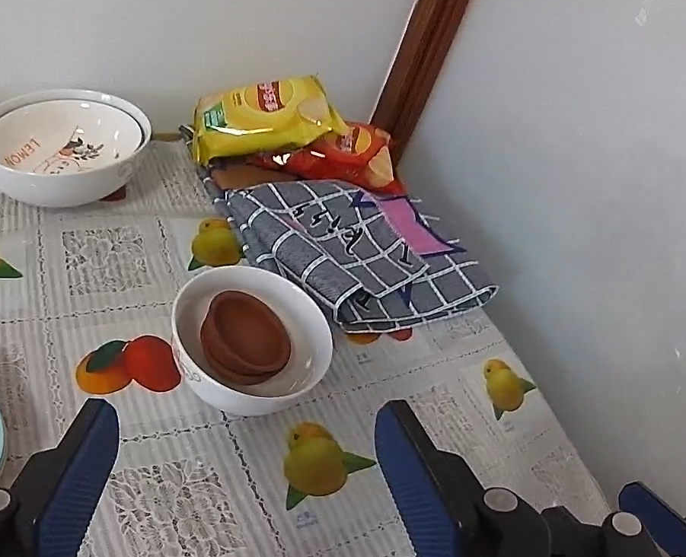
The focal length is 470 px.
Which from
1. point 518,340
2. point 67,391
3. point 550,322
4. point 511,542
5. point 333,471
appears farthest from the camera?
point 518,340

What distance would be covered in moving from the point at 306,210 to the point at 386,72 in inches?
15.12

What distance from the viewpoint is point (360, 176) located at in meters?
0.583

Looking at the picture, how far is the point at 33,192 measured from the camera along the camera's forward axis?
0.359m

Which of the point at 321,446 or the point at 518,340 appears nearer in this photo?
the point at 321,446

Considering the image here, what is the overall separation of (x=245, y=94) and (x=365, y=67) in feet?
0.846

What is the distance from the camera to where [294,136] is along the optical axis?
53.5 centimetres

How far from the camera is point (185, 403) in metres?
0.332

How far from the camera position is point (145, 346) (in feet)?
1.148

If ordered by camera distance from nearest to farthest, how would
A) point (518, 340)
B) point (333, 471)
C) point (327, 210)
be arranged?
point (333, 471)
point (327, 210)
point (518, 340)

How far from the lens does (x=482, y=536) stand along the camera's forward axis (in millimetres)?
73

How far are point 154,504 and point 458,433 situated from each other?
27.6cm

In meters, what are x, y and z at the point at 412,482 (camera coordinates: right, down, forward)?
(0.016, 0.042, 0.092)

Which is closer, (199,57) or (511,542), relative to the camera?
(511,542)

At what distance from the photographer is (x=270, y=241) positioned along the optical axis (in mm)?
428

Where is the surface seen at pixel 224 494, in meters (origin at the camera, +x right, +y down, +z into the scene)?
(-0.077, 0.151, 0.294)

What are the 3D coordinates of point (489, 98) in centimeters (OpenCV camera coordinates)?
(22.8, -26.4, 64.5)

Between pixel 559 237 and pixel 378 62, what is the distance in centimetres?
39.2

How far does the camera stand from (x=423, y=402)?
424mm

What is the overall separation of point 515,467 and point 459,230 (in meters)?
0.412

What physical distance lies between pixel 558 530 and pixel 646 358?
1.802 ft

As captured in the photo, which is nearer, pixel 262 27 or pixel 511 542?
pixel 511 542

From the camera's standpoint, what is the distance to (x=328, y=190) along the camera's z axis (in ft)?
1.707
